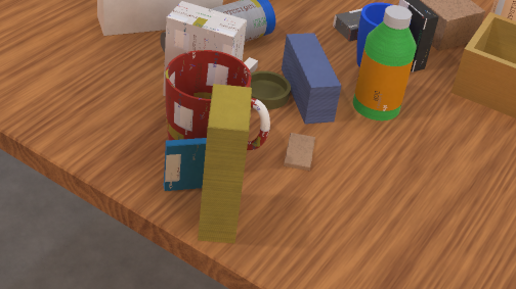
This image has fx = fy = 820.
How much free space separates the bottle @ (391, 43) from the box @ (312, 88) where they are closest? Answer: 3.3 centimetres
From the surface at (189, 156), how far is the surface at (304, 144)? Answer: 15.1 centimetres
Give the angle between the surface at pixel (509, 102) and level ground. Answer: 90°
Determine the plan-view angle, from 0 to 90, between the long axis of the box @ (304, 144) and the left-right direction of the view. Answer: 81°
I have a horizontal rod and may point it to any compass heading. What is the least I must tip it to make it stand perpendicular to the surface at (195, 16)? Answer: 90°
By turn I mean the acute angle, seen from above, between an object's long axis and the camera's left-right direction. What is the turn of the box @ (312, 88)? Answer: 77°
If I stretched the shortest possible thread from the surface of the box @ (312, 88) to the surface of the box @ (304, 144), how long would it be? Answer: 2.6 centimetres
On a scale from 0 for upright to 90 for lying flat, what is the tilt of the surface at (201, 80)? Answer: 4°
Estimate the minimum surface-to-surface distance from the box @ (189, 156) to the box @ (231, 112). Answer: 0.9 centimetres
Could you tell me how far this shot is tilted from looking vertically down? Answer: 49°
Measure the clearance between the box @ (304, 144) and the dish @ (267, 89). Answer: 5.0 centimetres
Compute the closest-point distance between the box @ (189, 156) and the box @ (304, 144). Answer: 9.1 centimetres
